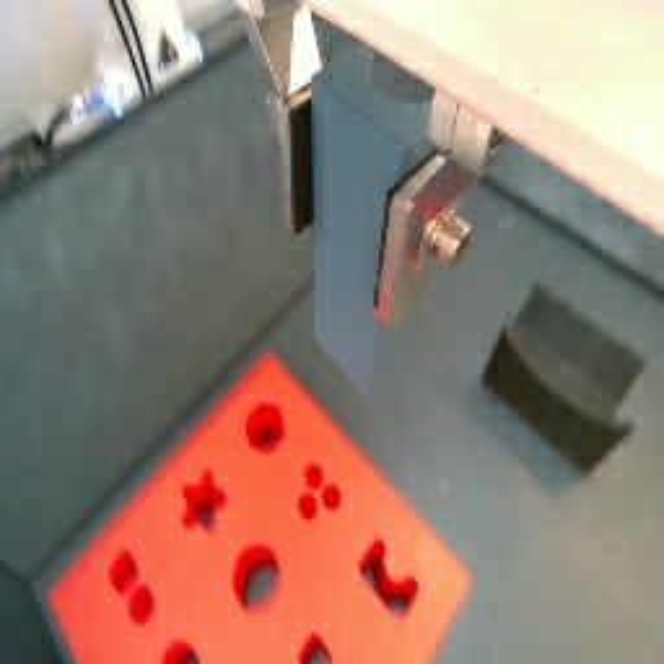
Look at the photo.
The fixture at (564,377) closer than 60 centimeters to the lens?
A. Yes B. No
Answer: A.
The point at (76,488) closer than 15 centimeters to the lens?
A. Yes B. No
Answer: B.
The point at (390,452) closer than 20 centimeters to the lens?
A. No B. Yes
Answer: A.
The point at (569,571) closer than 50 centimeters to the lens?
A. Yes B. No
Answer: A.
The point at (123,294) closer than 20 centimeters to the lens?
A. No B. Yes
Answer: A.
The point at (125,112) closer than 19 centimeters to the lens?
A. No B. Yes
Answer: A.
